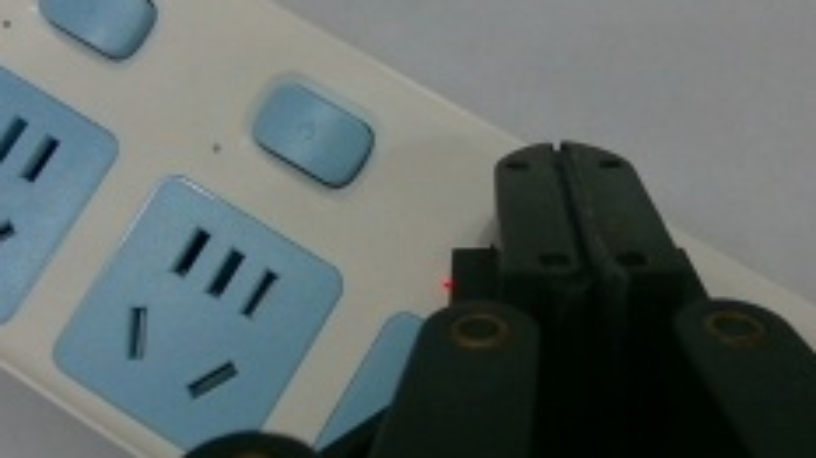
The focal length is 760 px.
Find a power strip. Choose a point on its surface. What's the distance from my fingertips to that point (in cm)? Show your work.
Where the fingertips would meet: at (562, 204), depth ≈ 11.4 cm
Power strip: at (127, 176), depth ≈ 11.8 cm
Ahead = object depth − fingertip depth = 11.8 − 11.4 = 0.4 cm
Right of the fingertips ≈ -6.7 cm
Down from the fingertips ≈ -0.4 cm
Straight-line distance = √(ahead² + right² + down²) = √(0.4² + (-6.7)² + (-0.4)²) = 6.7 cm
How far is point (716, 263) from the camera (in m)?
0.10
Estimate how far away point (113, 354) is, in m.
0.11
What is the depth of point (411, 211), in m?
0.12
